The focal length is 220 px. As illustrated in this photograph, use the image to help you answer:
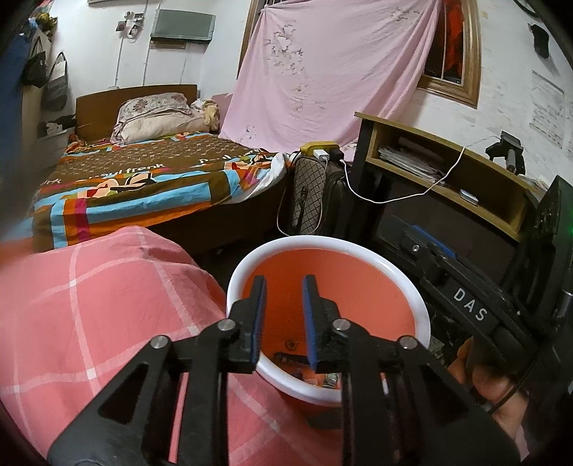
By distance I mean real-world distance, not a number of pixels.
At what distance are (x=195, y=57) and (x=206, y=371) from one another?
2893 millimetres

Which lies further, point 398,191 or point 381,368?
point 398,191

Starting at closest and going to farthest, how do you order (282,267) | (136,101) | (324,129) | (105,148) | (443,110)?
(282,267), (443,110), (324,129), (105,148), (136,101)

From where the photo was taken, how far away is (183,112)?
1674 millimetres

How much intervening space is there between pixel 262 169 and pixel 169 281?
27.88 inches

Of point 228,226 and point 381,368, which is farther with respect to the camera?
point 228,226

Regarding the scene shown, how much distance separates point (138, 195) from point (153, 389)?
63.1 centimetres

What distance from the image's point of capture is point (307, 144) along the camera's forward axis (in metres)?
0.815

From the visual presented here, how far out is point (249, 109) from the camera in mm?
1462

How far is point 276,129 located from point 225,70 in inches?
41.58

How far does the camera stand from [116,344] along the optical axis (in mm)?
118

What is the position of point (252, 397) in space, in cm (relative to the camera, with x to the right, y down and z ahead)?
(-2.2, 12.2, 12.5)

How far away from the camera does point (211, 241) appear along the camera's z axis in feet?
2.390

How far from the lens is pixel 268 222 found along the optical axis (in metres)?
0.872

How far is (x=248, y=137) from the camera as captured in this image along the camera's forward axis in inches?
58.74

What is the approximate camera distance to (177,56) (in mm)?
1701

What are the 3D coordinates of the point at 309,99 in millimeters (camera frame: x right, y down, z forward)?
(155, -749, 1120)

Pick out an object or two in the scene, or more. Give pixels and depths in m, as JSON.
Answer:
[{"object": "pink cloth", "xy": [107, 305], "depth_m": 0.142}, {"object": "bin", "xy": [417, 298], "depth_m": 0.273}]
